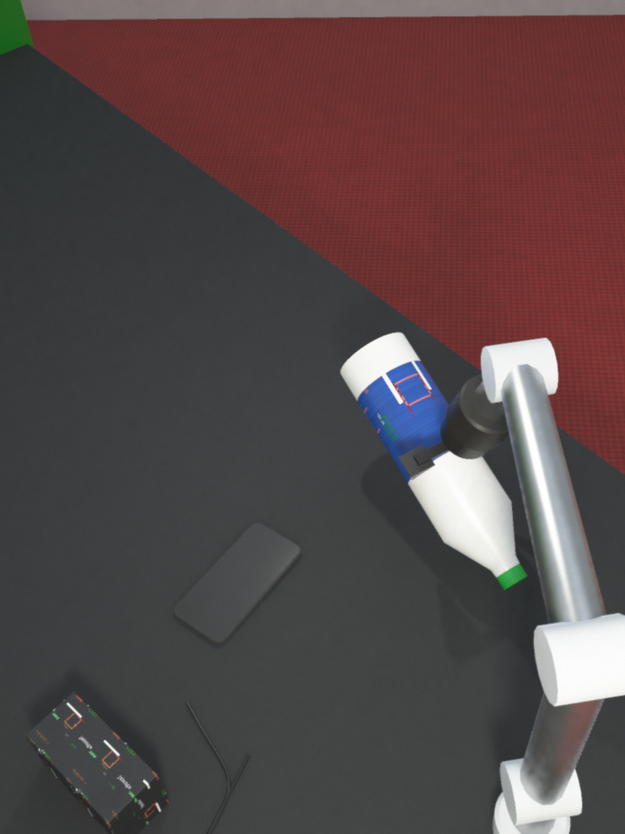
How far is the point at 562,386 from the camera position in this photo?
7.723 feet

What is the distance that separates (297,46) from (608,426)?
1.985 m

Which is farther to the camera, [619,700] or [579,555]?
[619,700]

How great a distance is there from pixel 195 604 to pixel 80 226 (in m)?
0.785

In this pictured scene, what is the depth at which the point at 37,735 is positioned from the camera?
98.2cm

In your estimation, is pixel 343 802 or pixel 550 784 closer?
pixel 550 784

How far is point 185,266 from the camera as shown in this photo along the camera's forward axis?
1.569 meters

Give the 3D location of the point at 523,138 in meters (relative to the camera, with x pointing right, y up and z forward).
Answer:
(0.650, 0.858, 3.061)

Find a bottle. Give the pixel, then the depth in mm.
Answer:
(452, 479), 1089 mm

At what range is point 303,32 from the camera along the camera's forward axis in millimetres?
3607

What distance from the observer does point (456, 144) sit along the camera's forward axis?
3.061 m

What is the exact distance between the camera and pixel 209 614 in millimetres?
1132

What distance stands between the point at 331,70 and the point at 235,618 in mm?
2692

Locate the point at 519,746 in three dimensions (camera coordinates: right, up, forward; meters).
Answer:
(0.211, -0.336, 1.014)

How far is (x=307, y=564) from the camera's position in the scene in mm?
1179

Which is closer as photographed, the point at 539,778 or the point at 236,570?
the point at 539,778

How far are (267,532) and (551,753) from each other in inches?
20.13

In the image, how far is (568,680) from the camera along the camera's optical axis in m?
0.652
